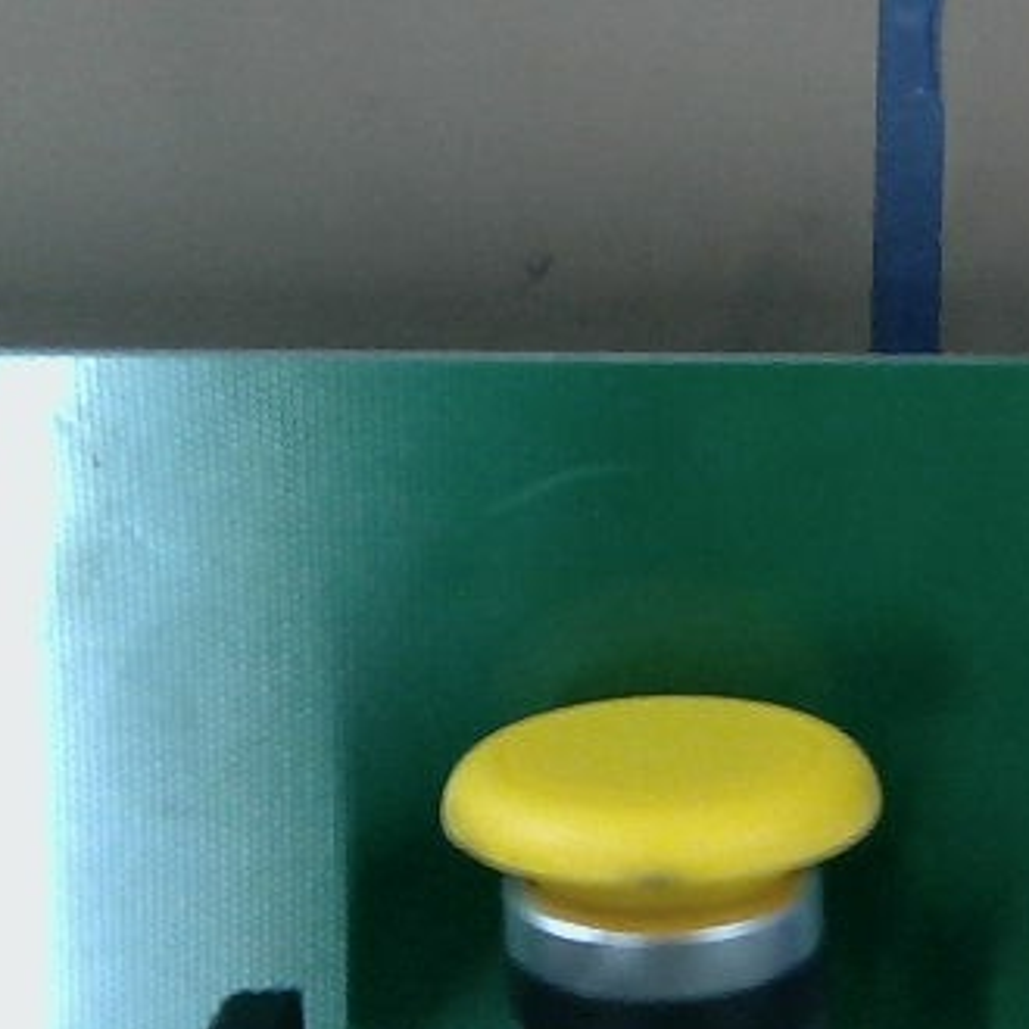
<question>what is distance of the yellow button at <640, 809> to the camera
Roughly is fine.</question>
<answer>5 inches</answer>
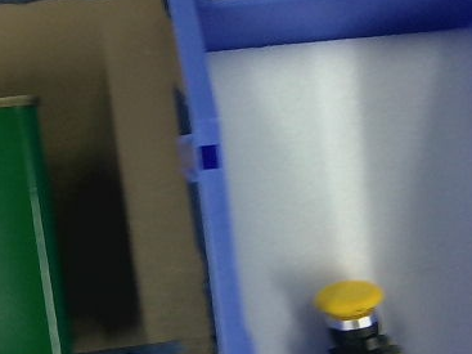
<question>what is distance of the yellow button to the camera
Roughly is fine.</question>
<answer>14 inches</answer>
